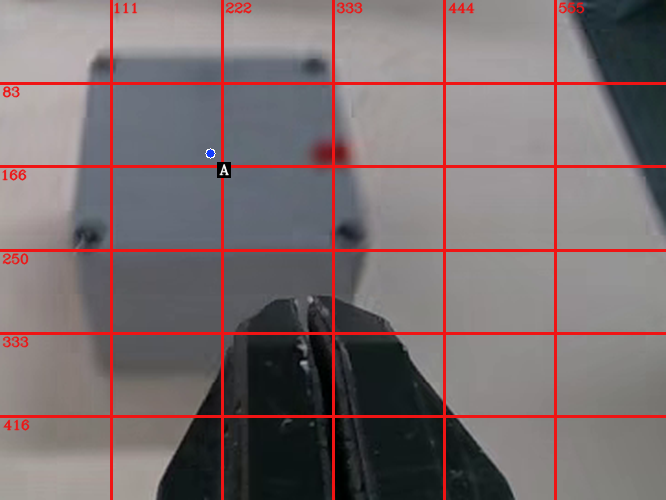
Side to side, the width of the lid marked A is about 0.07 m.
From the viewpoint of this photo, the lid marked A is 0.19 m away.
